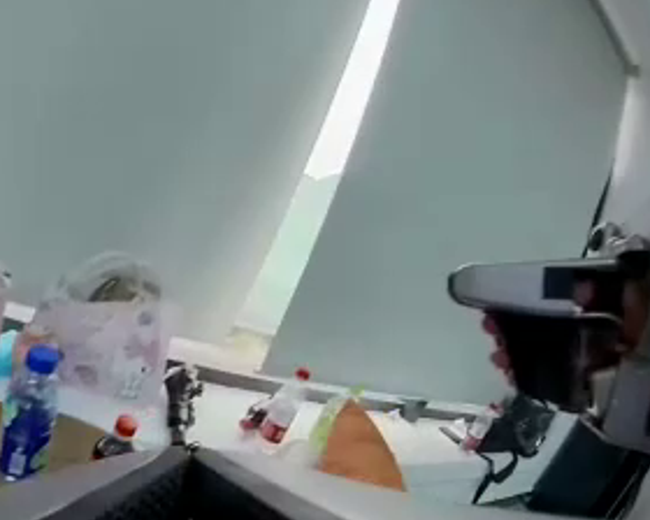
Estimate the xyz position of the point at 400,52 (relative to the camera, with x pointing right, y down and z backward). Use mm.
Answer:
(234, -554, -945)

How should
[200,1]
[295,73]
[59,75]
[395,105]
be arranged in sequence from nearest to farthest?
[59,75] < [200,1] < [295,73] < [395,105]

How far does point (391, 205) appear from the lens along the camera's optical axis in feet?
3.42

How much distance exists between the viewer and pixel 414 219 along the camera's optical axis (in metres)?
1.10

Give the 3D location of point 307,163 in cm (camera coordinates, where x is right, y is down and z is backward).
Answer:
(-3.8, -25.1, -93.6)

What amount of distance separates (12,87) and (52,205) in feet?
0.94

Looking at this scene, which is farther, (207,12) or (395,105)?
(395,105)

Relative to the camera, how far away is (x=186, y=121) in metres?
0.74

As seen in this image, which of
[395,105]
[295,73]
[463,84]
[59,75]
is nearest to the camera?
[59,75]

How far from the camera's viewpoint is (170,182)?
2.493ft

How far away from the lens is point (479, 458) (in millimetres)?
1425

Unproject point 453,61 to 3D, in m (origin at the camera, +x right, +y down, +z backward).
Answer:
(0.420, -0.584, -1.057)

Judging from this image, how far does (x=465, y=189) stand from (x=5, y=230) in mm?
1327

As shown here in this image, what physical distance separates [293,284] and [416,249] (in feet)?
1.39

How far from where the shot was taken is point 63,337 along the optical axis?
54.7cm

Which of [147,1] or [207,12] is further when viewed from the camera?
[207,12]

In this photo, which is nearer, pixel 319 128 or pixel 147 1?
pixel 147 1

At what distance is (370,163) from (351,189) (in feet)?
0.29

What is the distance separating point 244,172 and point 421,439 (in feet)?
3.77

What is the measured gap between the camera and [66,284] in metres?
0.65

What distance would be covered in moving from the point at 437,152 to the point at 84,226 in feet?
3.28

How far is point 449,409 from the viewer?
1587 mm

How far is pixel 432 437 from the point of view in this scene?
54.87 inches
